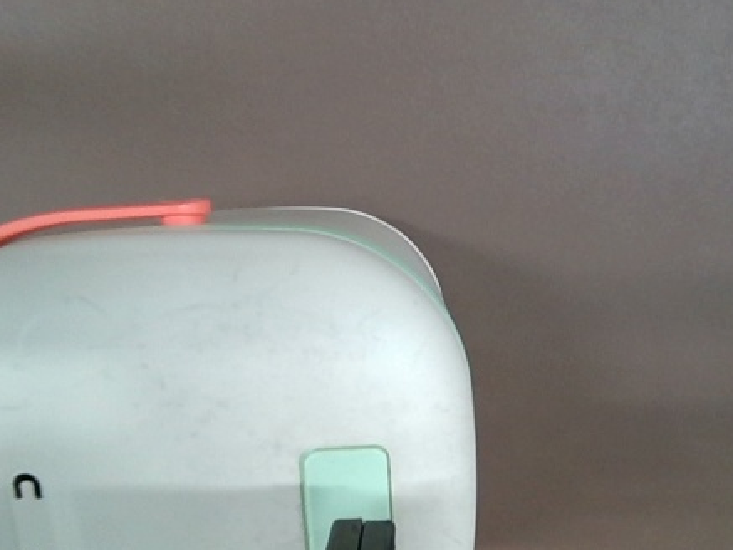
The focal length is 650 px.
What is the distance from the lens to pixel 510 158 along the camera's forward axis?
0.337 meters

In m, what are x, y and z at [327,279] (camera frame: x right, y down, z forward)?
(-0.010, 0.001, 0.181)

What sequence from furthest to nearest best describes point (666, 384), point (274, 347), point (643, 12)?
1. point (666, 384)
2. point (643, 12)
3. point (274, 347)

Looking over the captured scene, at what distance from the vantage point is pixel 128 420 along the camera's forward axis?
0.605 feet

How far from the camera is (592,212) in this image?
0.339m

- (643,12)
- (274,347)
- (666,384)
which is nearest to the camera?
(274,347)

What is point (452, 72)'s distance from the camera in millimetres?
332

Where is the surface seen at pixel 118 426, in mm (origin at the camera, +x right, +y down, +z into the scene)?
(-70, 43, 185)

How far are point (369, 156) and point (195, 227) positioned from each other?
0.525 feet

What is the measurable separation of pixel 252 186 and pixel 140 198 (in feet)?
0.198

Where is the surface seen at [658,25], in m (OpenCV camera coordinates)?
(0.146, -0.125, 0.321)

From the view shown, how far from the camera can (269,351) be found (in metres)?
0.179

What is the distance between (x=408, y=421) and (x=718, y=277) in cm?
24.4

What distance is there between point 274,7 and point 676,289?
25.7cm

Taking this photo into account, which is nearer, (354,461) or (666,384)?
(354,461)

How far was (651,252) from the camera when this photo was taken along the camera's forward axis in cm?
34.1

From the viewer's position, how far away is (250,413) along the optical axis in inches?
7.15

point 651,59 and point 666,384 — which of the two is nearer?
point 651,59

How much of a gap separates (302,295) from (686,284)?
25.2cm

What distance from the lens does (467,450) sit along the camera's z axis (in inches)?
7.45

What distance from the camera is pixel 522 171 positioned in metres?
0.338

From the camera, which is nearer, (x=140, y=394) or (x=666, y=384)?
(x=140, y=394)

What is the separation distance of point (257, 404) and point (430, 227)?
0.188 meters
